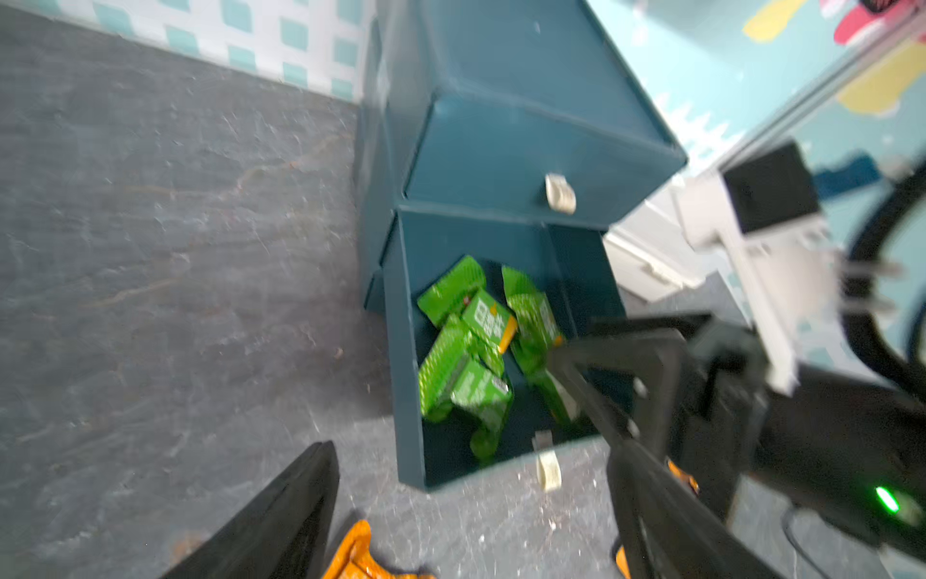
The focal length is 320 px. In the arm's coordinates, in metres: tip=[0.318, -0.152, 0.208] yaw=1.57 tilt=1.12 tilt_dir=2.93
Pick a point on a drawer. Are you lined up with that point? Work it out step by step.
Drawer: at (557, 254)
Where the gripper would land if lowered straight down: (365, 497)
Error right in the image ≈ 0.142 m
Error up in the image ≈ 0.192 m
Image right, in the arm's axes = (cos(yaw), sin(yaw)) = (cos(1.57), sin(1.57)) = (0.001, 1.000)
Image up, in the arm's axes = (-sin(yaw), cos(yaw)) = (-1.000, 0.001)
Move = error right * image right + error up * image up = 0.142 * (0.001, 1.000) + 0.192 * (-1.000, 0.001) = (-0.192, 0.142) m
Target = tip + move = (0.318, -0.152) + (-0.192, 0.142) = (0.126, -0.010) m
Length of the move = sqrt((-0.192)^2 + 0.142^2) = 0.239 m
Lined up (within 0.02 m)? 0.239 >= 0.02, so no
